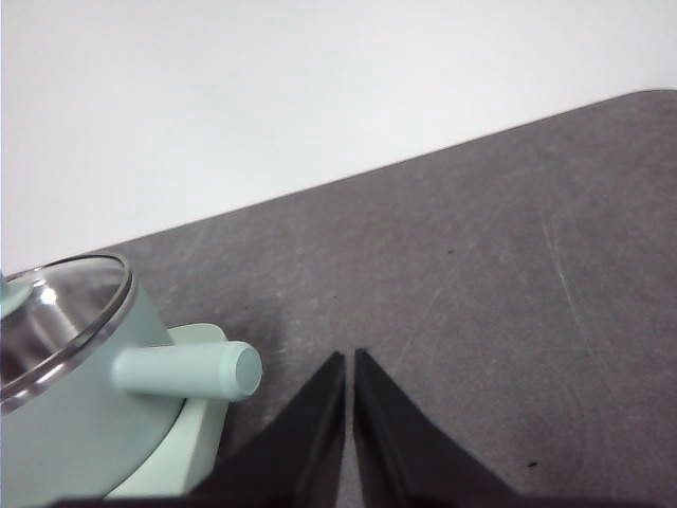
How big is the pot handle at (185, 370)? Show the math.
True size ≈ 8.9 cm
Endpoints: (111, 370), (262, 370)
Size in pixels = 262 - 111 = 151 px
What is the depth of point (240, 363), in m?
0.249
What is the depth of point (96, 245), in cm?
80.7
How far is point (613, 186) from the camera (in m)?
0.504
